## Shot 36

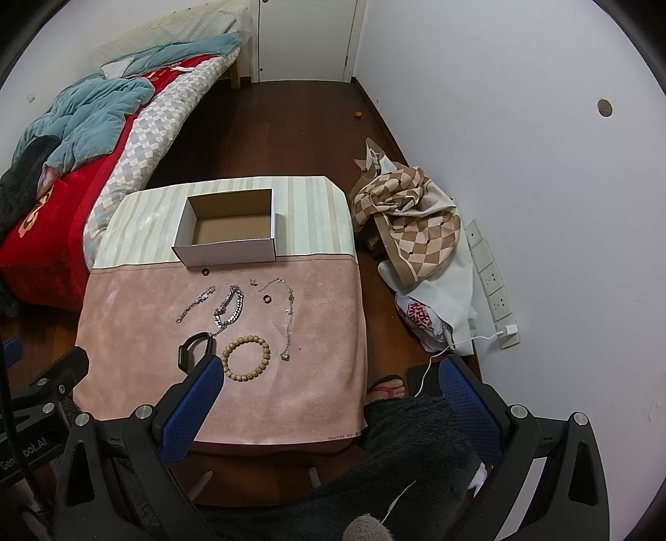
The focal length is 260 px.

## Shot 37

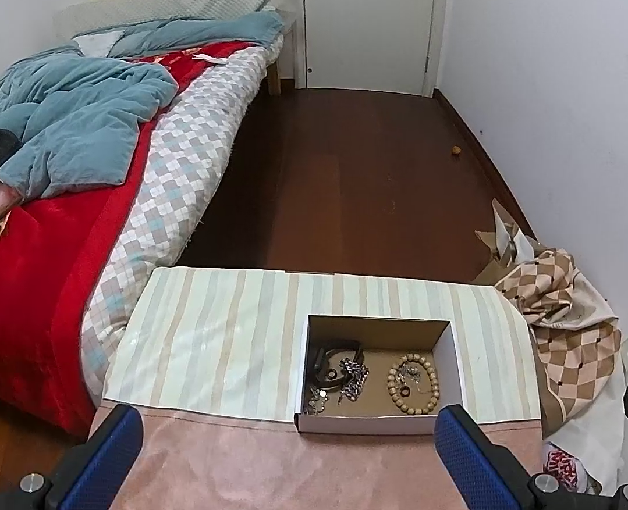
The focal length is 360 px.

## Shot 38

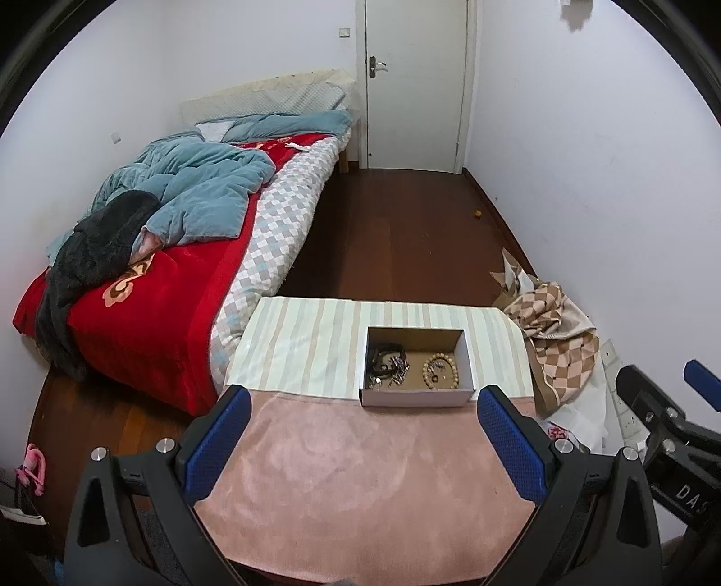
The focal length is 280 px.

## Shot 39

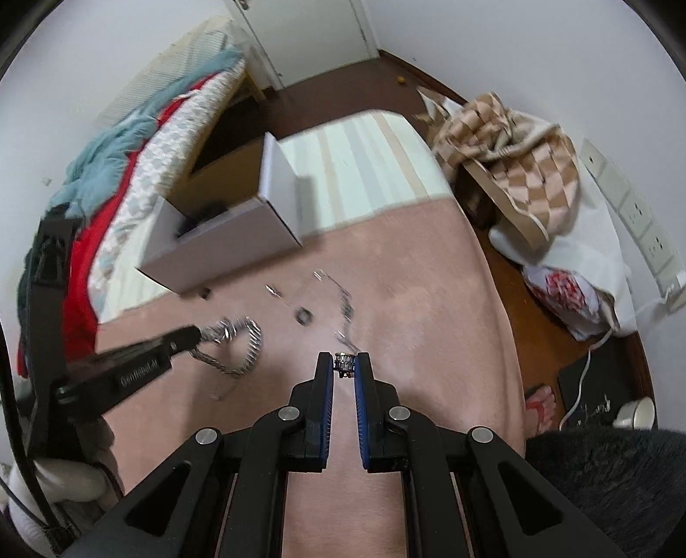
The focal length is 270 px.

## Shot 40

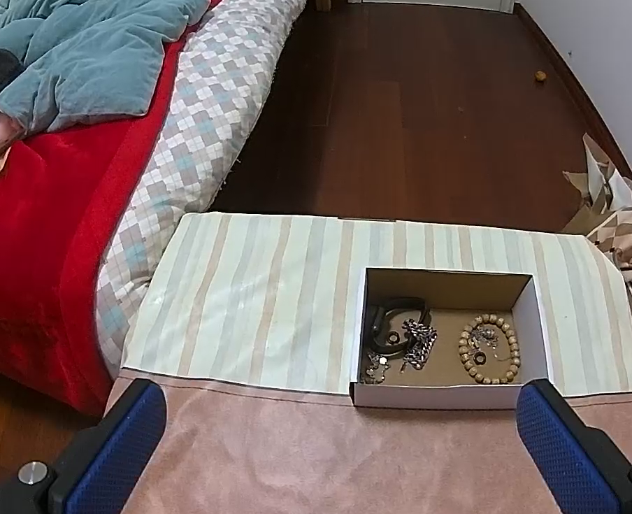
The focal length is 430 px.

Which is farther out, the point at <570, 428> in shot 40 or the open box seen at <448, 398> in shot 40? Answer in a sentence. Given the point at <570, 428> in shot 40 and the open box seen at <448, 398> in shot 40, the farther one from the lens is the open box seen at <448, 398> in shot 40.
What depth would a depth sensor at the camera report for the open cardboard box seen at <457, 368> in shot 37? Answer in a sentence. The depth at the open cardboard box seen at <457, 368> in shot 37 is 35.7 centimeters.
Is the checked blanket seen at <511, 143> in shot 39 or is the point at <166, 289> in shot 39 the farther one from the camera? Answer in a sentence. For the checked blanket seen at <511, 143> in shot 39 versus the point at <166, 289> in shot 39, the deeper object is the checked blanket seen at <511, 143> in shot 39.
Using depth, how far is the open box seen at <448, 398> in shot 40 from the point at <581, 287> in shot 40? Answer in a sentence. Between the open box seen at <448, 398> in shot 40 and the point at <581, 287> in shot 40, the distance is 23.6 centimeters.
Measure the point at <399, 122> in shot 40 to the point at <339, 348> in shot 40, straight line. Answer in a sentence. The distance from the point at <399, 122> in shot 40 to the point at <339, 348> in shot 40 is 110.3 centimeters.
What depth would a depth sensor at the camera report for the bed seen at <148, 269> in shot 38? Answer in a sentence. Measured from the camera, the bed seen at <148, 269> in shot 38 is 62.2 centimeters away.
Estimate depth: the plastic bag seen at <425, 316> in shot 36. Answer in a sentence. The range from the camera to the plastic bag seen at <425, 316> in shot 36 is 72.6 centimeters.
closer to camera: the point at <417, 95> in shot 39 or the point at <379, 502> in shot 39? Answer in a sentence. Between the point at <417, 95> in shot 39 and the point at <379, 502> in shot 39, the one closer to the camera is the point at <379, 502> in shot 39.
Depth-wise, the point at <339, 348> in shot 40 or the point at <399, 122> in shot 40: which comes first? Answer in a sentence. Checking the point at <339, 348> in shot 40 against the point at <399, 122> in shot 40, the one with less depth is the point at <339, 348> in shot 40.
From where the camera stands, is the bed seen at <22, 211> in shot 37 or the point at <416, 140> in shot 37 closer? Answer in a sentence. Between the bed seen at <22, 211> in shot 37 and the point at <416, 140> in shot 37, the one that comes first in depth is the bed seen at <22, 211> in shot 37.
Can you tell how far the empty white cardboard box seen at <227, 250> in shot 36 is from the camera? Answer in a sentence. The distance from the camera to the empty white cardboard box seen at <227, 250> in shot 36 is 40.6 centimeters.
